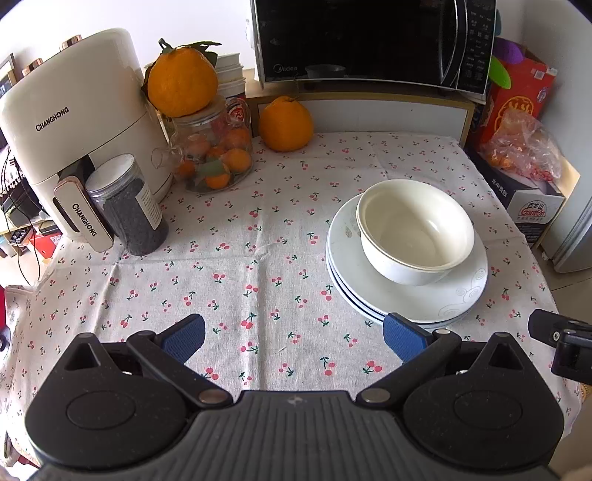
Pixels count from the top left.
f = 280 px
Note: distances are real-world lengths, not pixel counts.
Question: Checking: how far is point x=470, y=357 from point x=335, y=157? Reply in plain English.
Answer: The actual distance between point x=470, y=357 and point x=335, y=157 is close to 16.5 in.

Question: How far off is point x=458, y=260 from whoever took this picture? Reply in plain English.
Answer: Point x=458, y=260 has a depth from the camera of 8.0 in.

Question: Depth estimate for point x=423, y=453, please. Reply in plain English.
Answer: In camera coordinates, point x=423, y=453 has a depth of 1.5 in.

